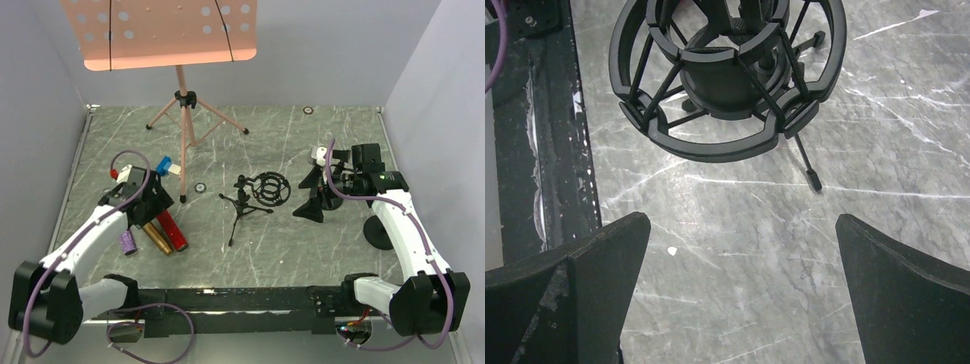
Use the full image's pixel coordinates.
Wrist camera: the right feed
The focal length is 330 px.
[request] side-to-side offset of the black frame rail at (540, 113) from fingertips
Use a full sentence.
[reply] The side-to-side move that centers the gripper on the black frame rail at (540, 113) is 26.1 centimetres left.
[request] How much more must the gripper move forward for its fingers to be level with the black frame rail at (540, 113)? Use a full sentence.
[reply] Depth-wise, along the approach, the black frame rail at (540, 113) lies in front of the fingers by 24.4 centimetres.
